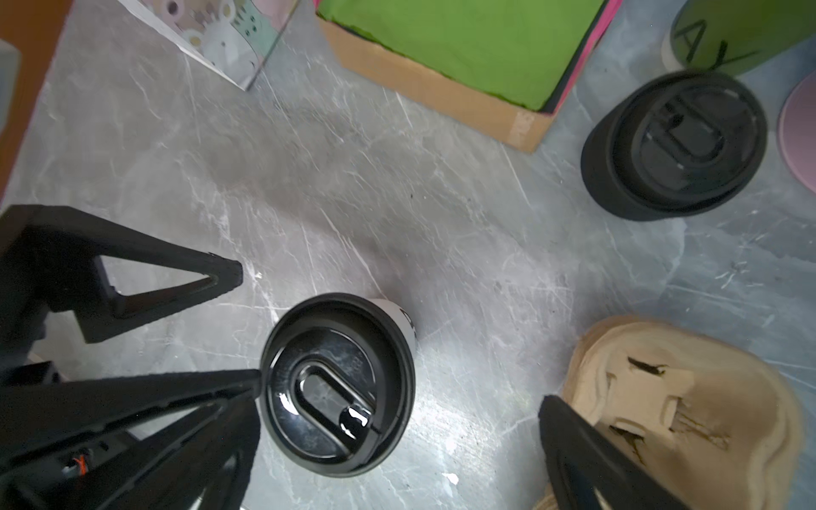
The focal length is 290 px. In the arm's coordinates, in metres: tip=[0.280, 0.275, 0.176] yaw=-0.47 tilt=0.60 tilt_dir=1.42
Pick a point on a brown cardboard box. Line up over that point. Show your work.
Brown cardboard box: at (440, 92)
Where the gripper would land: (439, 330)
Error right in the picture ≈ 0.006 m
Error up in the picture ≈ 0.182 m
Picture right, in the arm's axes = (cos(yaw), sin(yaw)) = (cos(-0.47), sin(-0.47)) = (0.892, -0.453)
Picture up, in the arm's axes = (-sin(yaw), cos(yaw)) = (0.453, 0.892)
Move = error right * picture right + error up * picture up = 0.006 * (0.892, -0.453) + 0.182 * (0.453, 0.892) = (0.088, 0.160) m
Target = tip + move = (0.280, 0.275) + (0.088, 0.160) = (0.368, 0.435) m
Length of the move = sqrt(0.088^2 + 0.160^2) = 0.183 m
Lined up before moving (within 0.02 m)? 0.183 >= 0.02, so no
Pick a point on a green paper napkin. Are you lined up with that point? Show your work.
Green paper napkin: at (464, 39)
Where the gripper would land: (439, 330)
Error right in the picture ≈ 0.025 m
Error up in the picture ≈ 0.213 m
Picture right, in the arm's axes = (cos(yaw), sin(yaw)) = (cos(-0.47), sin(-0.47)) = (0.892, -0.453)
Picture up, in the arm's axes = (-sin(yaw), cos(yaw)) = (0.453, 0.892)
Move = error right * picture right + error up * picture up = 0.025 * (0.892, -0.453) + 0.213 * (0.453, 0.892) = (0.119, 0.179) m
Target = tip + move = (0.280, 0.275) + (0.119, 0.179) = (0.399, 0.454) m
Length of the move = sqrt(0.119^2 + 0.179^2) = 0.215 m
Lined up (within 0.02 m)? 0.215 >= 0.02, so no
